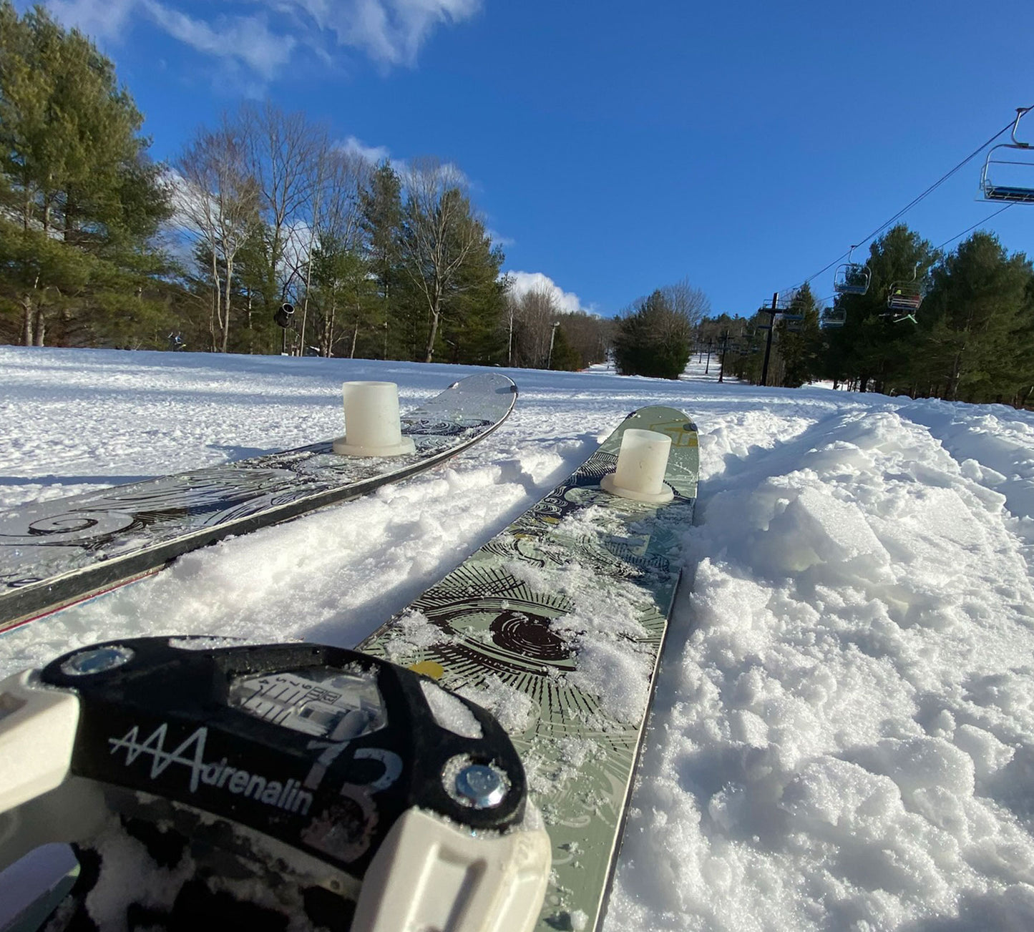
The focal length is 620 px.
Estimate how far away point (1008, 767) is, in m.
0.41
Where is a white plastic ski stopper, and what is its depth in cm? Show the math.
Location: (372, 422)
Edge pixels: (363, 383), (380, 455)
Apparent span = √((380 - 363)² + (455 - 383)²) = 74 px
True span ≈ 7.0 cm
Distance = focal length × true span / apparent span = 620 × 7.0 / 74 = 58.6 cm
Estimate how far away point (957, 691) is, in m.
0.43
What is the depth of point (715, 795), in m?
0.41
